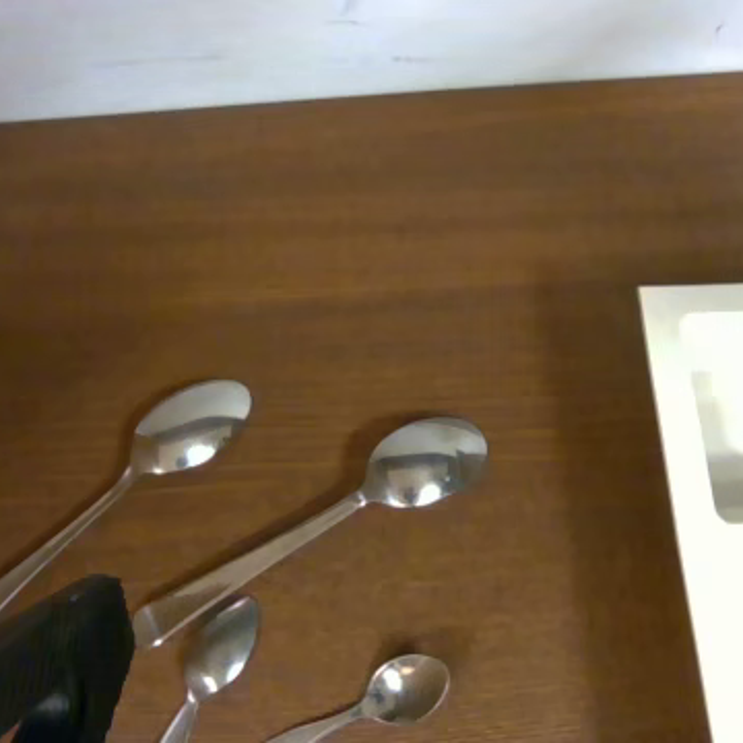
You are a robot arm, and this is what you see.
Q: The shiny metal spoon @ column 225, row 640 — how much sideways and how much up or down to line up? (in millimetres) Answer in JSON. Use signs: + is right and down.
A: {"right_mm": -102, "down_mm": 172}
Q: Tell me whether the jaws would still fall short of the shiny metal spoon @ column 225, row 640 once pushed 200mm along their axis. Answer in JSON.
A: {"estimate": false}
